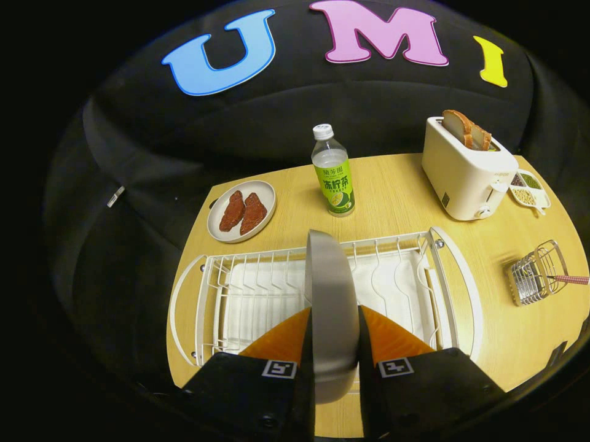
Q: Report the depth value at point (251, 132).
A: It's roughly 522 mm from the lens.
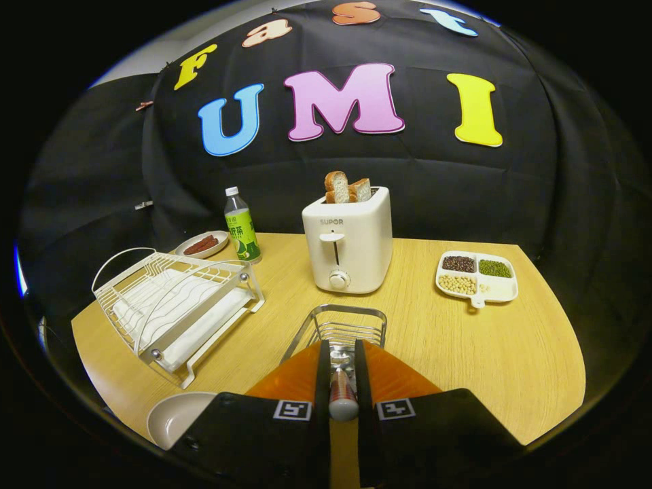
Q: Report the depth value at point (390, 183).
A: It's roughly 607 mm from the lens.
